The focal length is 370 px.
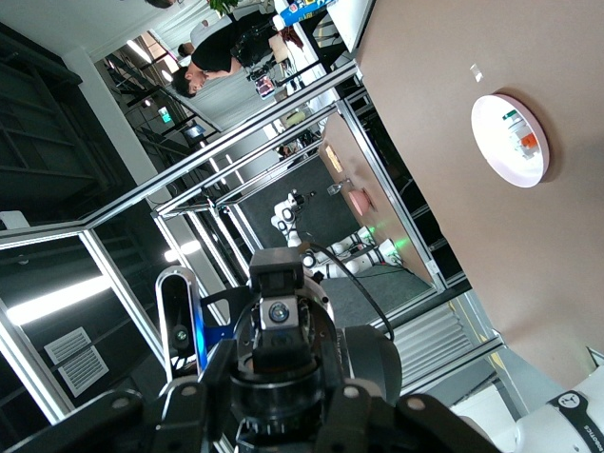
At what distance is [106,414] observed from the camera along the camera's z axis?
103mm

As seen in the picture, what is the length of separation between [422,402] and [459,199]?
3.410 ft

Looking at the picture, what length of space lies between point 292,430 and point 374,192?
229.9cm

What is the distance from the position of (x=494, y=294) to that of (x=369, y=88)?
2.670ft

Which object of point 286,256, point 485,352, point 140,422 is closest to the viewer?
point 140,422

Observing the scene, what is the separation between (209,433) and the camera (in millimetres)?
120

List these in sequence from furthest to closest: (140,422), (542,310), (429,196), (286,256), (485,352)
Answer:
(485,352) > (429,196) > (542,310) > (286,256) > (140,422)

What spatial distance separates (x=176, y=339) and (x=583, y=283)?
29.99 inches

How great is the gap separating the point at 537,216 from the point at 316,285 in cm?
66.7

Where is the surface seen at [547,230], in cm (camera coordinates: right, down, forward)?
(47.9, 0.8, 70.9)

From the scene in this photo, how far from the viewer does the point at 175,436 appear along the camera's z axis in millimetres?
90

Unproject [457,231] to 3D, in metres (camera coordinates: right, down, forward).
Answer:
(0.517, 0.018, 1.220)

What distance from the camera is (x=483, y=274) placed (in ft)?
3.897

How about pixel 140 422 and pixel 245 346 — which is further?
pixel 245 346

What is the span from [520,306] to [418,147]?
551 mm

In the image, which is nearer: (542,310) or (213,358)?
(213,358)

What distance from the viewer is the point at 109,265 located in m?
1.352

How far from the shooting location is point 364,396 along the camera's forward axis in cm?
11.4

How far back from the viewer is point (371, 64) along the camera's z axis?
1.146 metres

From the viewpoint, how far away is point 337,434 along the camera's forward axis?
9.0cm

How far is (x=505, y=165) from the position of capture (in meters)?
0.700

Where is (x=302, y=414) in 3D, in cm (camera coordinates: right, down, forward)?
(0.0, 6.6, 12.8)
